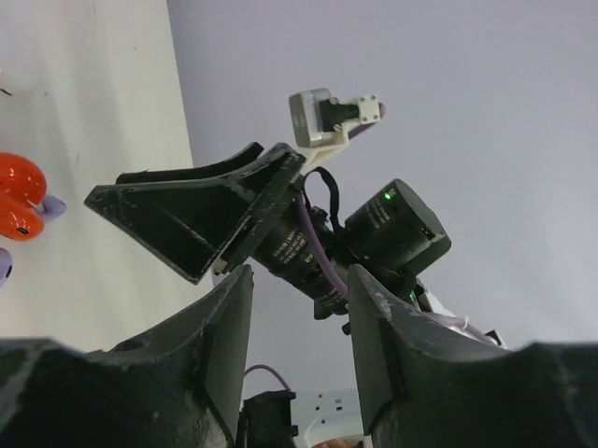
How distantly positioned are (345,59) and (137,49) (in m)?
0.394

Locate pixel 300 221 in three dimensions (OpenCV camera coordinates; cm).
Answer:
(-0.3, -0.1, 25.8)

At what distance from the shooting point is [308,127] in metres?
0.252

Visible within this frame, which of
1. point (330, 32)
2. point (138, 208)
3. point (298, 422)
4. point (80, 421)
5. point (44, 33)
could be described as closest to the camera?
point (80, 421)

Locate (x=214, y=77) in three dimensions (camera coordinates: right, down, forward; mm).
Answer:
(-179, -290, 719)

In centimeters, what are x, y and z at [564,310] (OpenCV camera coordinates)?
(59.6, 20.0, 82.5)

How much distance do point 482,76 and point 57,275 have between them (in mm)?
789

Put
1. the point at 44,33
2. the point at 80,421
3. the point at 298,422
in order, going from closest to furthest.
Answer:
the point at 80,421 < the point at 44,33 < the point at 298,422

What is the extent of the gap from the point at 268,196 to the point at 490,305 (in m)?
0.773

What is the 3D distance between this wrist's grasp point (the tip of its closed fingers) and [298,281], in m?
0.131

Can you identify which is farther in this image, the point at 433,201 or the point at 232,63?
the point at 433,201

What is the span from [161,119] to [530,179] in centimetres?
73.5

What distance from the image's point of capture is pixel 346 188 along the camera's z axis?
76.4 centimetres

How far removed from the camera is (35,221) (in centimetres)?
23.2

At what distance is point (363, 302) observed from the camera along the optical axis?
0.111 m

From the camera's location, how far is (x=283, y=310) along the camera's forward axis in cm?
79.5

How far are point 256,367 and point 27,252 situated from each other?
644 mm

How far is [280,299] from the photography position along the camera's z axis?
2.592 ft

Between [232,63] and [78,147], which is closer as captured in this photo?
[78,147]

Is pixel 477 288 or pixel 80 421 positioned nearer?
pixel 80 421

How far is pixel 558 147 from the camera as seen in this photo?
760 mm

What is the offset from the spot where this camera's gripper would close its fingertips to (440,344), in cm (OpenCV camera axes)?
(2.8, 0.4, -8.0)

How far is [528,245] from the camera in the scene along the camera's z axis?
31.31 inches

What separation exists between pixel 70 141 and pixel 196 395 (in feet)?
1.057

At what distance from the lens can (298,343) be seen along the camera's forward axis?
80.7 centimetres

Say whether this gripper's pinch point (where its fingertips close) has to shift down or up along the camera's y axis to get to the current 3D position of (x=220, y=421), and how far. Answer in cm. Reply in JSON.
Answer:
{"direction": "down", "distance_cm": 3.2}

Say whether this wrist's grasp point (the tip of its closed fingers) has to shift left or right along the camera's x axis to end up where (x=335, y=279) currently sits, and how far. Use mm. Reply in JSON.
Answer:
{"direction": "right", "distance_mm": 25}
